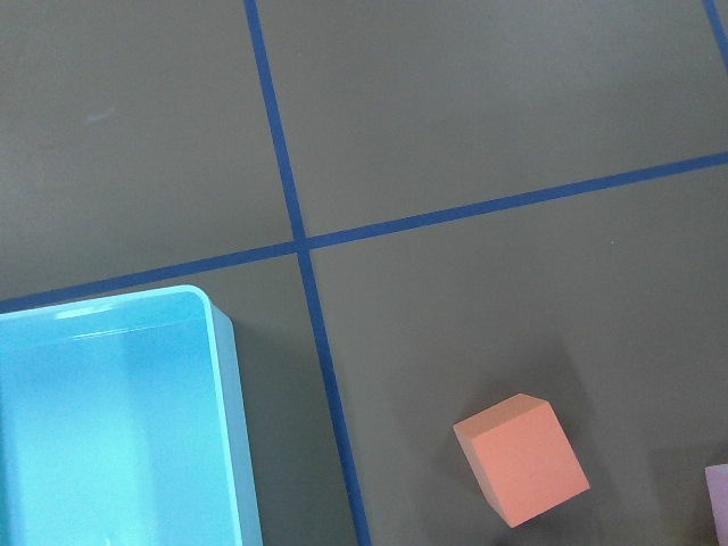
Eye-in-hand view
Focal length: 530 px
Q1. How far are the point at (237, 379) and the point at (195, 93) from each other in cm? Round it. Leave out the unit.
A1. 24

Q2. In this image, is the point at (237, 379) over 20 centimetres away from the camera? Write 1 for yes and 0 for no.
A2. 1

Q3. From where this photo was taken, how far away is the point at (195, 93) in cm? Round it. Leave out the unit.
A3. 45

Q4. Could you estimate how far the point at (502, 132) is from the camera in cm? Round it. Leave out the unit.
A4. 45

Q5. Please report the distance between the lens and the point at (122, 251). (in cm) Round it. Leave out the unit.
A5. 43

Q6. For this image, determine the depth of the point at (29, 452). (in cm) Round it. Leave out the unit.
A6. 40

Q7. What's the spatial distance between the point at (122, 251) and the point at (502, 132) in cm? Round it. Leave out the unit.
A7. 33

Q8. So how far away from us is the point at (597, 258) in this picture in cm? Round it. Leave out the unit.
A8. 44

